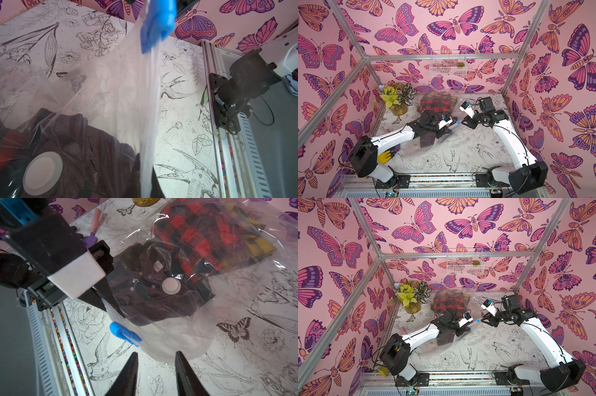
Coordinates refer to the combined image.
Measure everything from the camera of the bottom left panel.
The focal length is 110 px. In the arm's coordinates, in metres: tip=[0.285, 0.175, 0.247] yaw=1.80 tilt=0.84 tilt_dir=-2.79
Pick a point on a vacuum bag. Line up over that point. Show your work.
Vacuum bag: at (180, 334)
Spot straight below the gripper: (167, 347)
Gap right in the image ≈ 0.037 m
Gap up in the image ≈ 0.032 m
Image right, in the arm's axes = (cos(yaw), sin(yaw)) = (cos(1.80), sin(1.80)) = (-0.227, 0.974)
Image up, in the arm's axes = (-sin(yaw), cos(yaw)) = (-0.974, -0.227)
Move = gap right × image right + gap up × image up = 0.037 × (-0.227, 0.974) + 0.032 × (-0.974, -0.227) = (-0.040, 0.029) m
Target = tip + move = (0.285, 0.175) + (-0.040, 0.029) = (0.245, 0.204) m
Distance to move = √((-0.040)² + 0.029²) = 0.049 m
Lined up before the move (within 0.02 m)? 0.049 ≥ 0.02, so no
